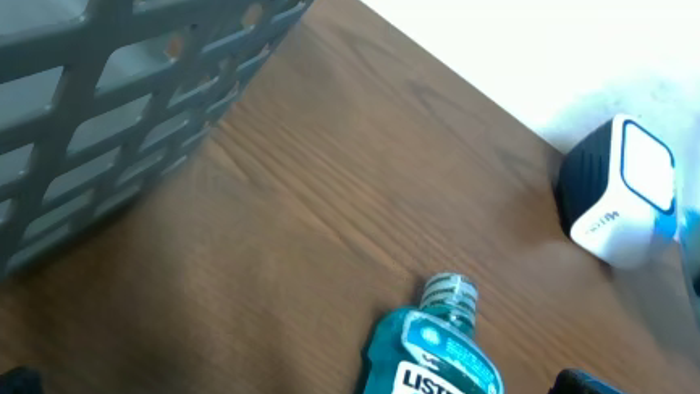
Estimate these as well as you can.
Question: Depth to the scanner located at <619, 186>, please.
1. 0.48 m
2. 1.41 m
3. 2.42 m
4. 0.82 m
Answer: 1.

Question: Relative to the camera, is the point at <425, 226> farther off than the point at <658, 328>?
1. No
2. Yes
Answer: 1.

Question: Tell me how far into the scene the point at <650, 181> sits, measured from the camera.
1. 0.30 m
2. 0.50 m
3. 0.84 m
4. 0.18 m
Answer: 2.

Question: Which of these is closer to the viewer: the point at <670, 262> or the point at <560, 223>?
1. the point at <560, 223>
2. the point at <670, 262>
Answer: 1.

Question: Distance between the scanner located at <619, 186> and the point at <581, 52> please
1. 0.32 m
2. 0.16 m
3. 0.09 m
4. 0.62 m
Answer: 2.

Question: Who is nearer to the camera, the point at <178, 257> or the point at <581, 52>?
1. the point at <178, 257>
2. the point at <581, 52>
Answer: 1.

